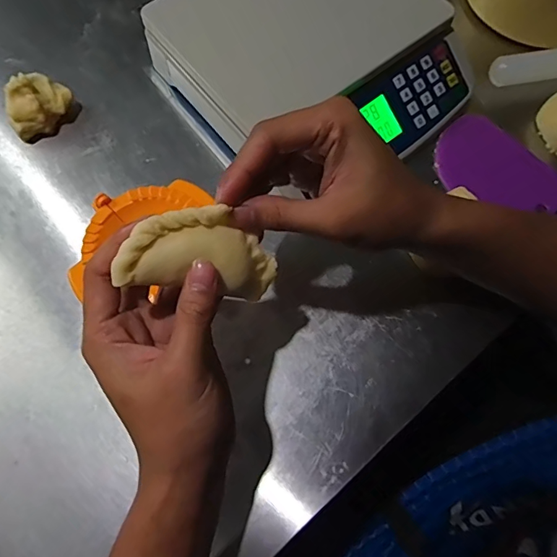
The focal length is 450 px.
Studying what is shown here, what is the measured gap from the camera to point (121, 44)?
44.8 cm

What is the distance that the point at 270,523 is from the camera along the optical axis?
0.31 meters

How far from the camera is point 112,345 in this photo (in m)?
0.23

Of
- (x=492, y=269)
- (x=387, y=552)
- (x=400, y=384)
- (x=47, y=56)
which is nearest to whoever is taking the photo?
(x=492, y=269)

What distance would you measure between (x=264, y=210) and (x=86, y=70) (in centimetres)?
31.0

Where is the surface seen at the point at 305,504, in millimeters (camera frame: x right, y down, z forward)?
(19, 156, 308)

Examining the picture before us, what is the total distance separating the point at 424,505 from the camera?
1.681 feet

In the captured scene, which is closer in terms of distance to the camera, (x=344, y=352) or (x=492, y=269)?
(x=492, y=269)

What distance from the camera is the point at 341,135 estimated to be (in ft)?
0.77

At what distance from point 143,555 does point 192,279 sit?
13.9cm

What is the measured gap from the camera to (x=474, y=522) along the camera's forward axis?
43.5cm

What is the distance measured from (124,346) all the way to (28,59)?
0.36 m

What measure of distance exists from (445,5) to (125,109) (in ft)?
0.98

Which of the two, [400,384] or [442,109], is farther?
[442,109]

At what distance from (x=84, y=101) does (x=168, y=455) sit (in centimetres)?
35.2

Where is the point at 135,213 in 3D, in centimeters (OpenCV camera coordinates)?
(-11.9, -5.4, 37.1)

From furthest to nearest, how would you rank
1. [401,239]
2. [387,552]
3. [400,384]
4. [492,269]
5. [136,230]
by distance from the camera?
[387,552]
[400,384]
[492,269]
[401,239]
[136,230]

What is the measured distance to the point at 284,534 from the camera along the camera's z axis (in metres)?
0.30

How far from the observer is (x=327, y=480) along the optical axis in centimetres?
31.1

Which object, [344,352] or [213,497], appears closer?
[213,497]

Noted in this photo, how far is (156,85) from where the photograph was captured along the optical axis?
43.9 centimetres

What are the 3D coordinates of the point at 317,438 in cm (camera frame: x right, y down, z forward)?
(2.8, 11.5, 32.1)

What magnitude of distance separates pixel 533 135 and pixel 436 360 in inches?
9.37
